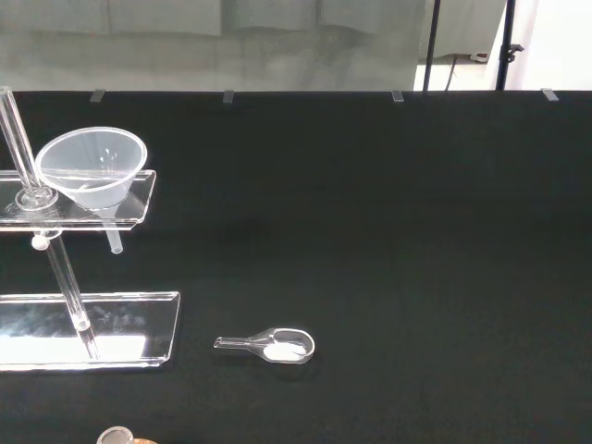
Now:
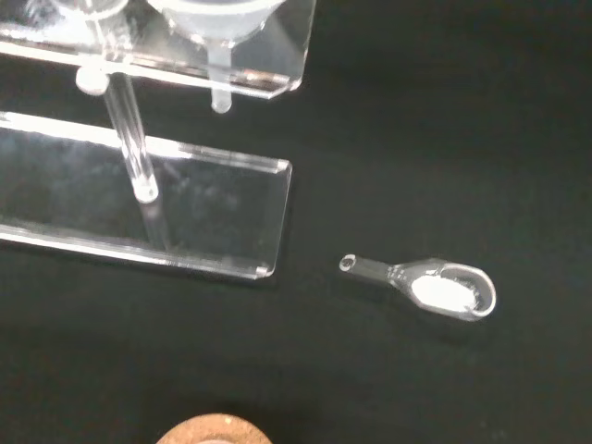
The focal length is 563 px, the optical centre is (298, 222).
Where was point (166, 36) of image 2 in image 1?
[77, 211]
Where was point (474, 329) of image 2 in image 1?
[307, 369]
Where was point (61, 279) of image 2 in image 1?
[25, 386]
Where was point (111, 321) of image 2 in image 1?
[60, 406]
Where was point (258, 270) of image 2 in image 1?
[159, 358]
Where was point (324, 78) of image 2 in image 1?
[201, 240]
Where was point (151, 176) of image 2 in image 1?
[84, 313]
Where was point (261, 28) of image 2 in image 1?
[125, 198]
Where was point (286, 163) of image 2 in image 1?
[176, 292]
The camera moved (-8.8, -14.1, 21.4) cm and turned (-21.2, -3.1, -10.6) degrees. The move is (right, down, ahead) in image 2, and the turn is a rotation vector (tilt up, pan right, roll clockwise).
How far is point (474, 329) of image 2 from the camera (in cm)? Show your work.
Same point in image 1: (307, 369)
Lens distortion: small
Corrected for the turn = (307, 369) rotated by (21.2, 3.1, 10.6) degrees = (330, 160)
Disparity in y = 160 - 329 = -169 px
Pixels from centre = 160 - 222 = -62 px
Depth = (focal length · move down - pixels from centre · move ahead) / disparity = (563 · (-14.1) - (-62) · 21.4) / (-169) = (-7938.3 - (-1326.8)) / (-169) = -6611.5 / (-169) = 39.1 cm
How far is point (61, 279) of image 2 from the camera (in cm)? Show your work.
Same point in image 1: (25, 386)
Lens distortion: small
Corrected for the turn = (25, 386) rotated by (21.2, 3.1, 10.6) degrees = (62, 125)
Disparity in y = 125 - 279 = -154 px
Pixels from centre = 125 - 222 = -97 px
Depth = (focal length · move down - pixels from centre · move ahead) / disparity = (563 · (-14.1) - (-97) · 21.4) / (-154) = (-7938.3 - (-2075.8)) / (-154) = -5862.5 / (-154) = 38.1 cm
